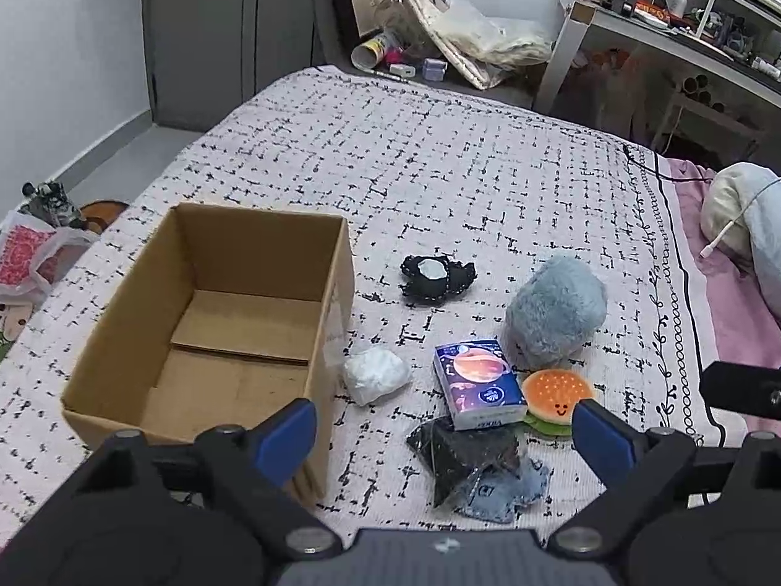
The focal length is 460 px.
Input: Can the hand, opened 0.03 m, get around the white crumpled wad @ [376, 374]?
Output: No
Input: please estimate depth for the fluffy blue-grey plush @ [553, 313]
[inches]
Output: 12.5
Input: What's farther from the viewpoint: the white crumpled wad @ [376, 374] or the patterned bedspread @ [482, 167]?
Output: patterned bedspread
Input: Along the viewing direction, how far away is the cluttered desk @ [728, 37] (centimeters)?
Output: 83.1
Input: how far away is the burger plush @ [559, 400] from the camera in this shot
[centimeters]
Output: 30.8
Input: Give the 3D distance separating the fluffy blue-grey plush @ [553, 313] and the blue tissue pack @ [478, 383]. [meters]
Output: 0.072
